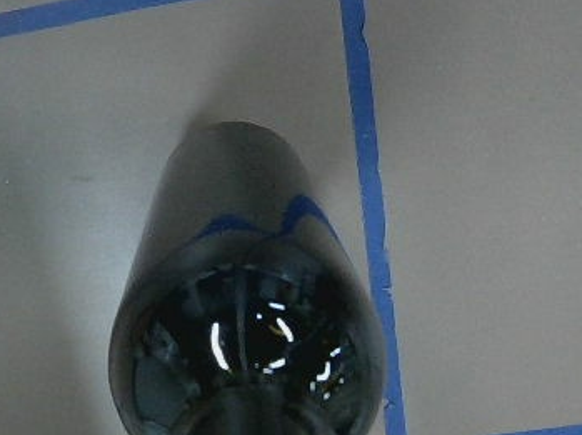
Of the two, point (292, 290) and point (77, 405), which one is farther back?
A: point (292, 290)
B: point (77, 405)
B
Identify whichever of point (32, 14) and point (172, 322) lies farther from the camera.
A: point (172, 322)
B: point (32, 14)
B
What's the distance between point (292, 230) and point (77, 405)?
A: 11.3 centimeters
B: 46.0 centimeters
C: 22.8 centimeters
D: 5.6 centimeters
C
